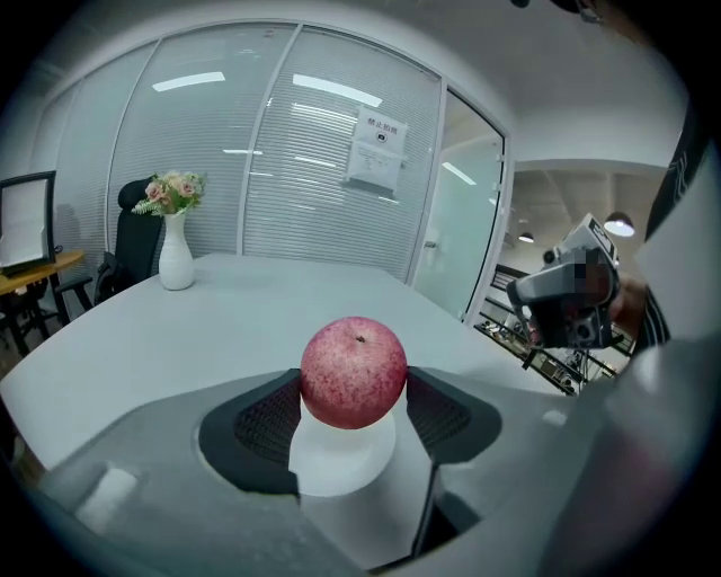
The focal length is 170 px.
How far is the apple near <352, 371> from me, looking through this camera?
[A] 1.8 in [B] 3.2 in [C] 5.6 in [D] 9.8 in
B
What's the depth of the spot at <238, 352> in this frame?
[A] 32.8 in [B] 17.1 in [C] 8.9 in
C
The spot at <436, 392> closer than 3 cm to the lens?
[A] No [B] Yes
A
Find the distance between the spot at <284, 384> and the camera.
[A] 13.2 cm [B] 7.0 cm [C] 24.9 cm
B
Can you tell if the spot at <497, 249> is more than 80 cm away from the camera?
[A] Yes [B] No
A
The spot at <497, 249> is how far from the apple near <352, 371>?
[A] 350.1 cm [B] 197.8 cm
B
